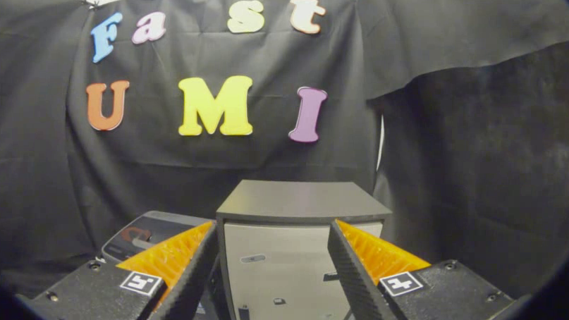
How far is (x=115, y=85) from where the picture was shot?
66.8 centimetres

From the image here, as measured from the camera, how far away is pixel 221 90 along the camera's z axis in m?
0.720

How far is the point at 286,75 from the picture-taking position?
746 millimetres

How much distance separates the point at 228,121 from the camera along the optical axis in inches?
29.11

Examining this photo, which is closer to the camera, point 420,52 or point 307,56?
point 420,52

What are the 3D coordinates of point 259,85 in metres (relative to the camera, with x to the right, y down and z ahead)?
(-0.084, -0.289, 0.733)

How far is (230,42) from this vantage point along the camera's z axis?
0.697 m

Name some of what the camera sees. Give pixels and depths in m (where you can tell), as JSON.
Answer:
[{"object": "small square black-and-white marker", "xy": [140, 283], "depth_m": 0.065}, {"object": "washing machine", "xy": [285, 275]}]

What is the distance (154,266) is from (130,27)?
1058 millimetres

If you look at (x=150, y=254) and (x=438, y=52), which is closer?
(x=150, y=254)

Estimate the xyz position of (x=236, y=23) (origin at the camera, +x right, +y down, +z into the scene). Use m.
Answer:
(-0.179, -0.582, 0.691)

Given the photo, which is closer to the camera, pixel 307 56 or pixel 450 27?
pixel 450 27

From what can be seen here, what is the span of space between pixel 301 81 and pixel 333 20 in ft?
1.143

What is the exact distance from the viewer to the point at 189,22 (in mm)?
662

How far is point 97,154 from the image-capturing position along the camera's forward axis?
27.53 inches

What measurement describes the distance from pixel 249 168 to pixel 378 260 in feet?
2.302

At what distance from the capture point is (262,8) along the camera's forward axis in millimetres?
691

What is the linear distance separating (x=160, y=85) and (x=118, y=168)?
1.354 feet
